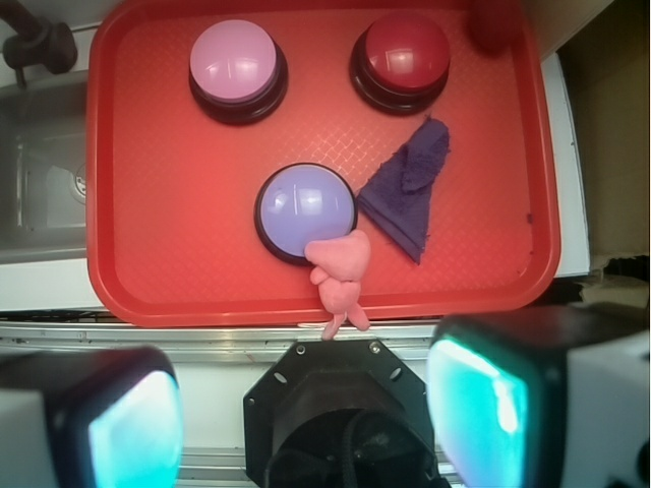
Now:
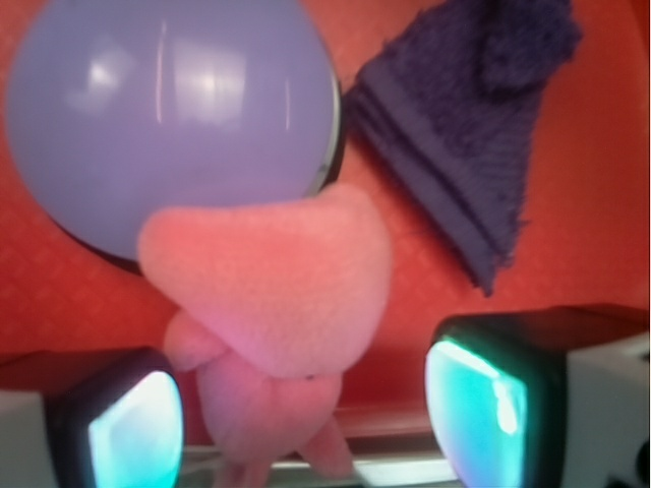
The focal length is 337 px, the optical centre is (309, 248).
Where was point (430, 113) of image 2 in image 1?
[386, 202]
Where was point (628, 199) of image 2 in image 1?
[495, 219]
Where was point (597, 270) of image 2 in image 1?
[480, 253]
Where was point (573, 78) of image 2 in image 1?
[458, 170]
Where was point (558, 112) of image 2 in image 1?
[450, 187]
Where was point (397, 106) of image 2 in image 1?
[374, 201]
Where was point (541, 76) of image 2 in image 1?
[426, 183]
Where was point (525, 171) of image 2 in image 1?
[427, 216]
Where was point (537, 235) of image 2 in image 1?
[444, 240]
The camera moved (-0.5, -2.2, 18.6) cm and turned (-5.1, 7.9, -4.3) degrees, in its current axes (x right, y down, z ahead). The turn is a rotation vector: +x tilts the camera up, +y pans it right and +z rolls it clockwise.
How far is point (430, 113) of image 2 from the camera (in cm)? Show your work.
In image 1: (386, 202)
Lens distortion: small
Without the rotation = (386, 202) rotated by (5.1, -7.9, 4.3) degrees = (343, 177)
Disparity in x = 343 − 430 = -87 px
Pixels from centre = 343 − 309 = 34 px
Depth = (focal length × move right − pixels from centre × move ahead) ÷ disparity = (337 × (-0.5) − 34 × 18.6) ÷ (-87) = (-168.5 − 632.4) ÷ (-87) = -800.9 ÷ (-87) = 9.2 cm
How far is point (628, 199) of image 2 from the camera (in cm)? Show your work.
In image 1: (495, 219)
Lens distortion: too large to triangulate
Depth ≈ 12.7 cm
